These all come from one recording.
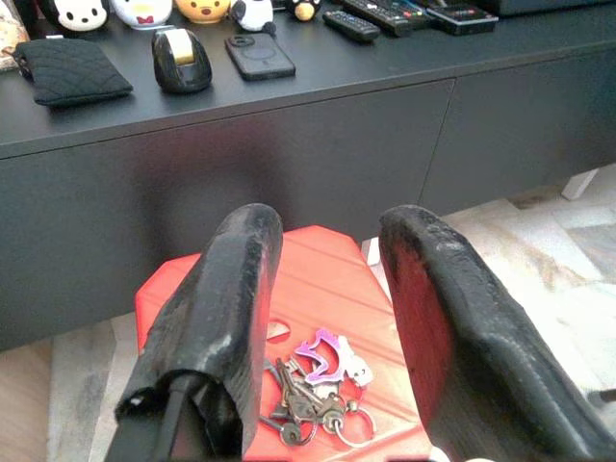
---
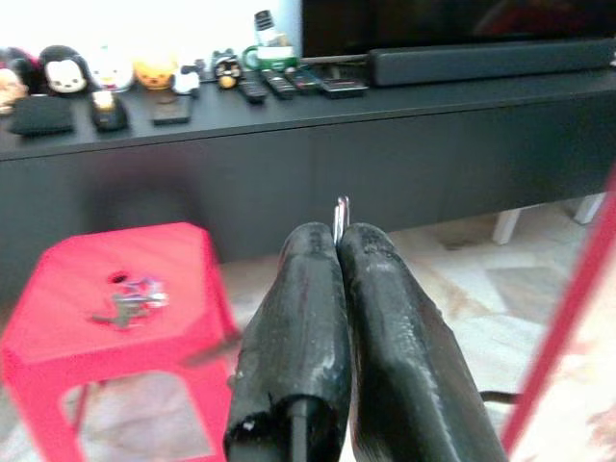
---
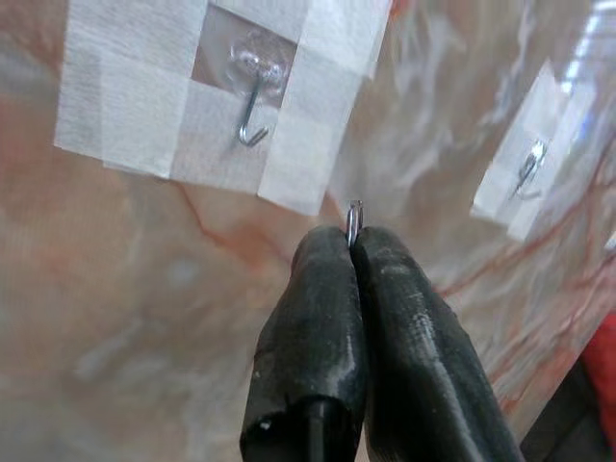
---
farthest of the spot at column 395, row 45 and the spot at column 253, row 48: spot at column 395, row 45
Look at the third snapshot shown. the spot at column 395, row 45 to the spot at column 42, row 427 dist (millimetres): 203
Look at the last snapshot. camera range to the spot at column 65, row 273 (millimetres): 126
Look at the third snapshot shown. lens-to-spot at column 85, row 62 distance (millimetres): 104
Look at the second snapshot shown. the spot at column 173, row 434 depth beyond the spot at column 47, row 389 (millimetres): 334
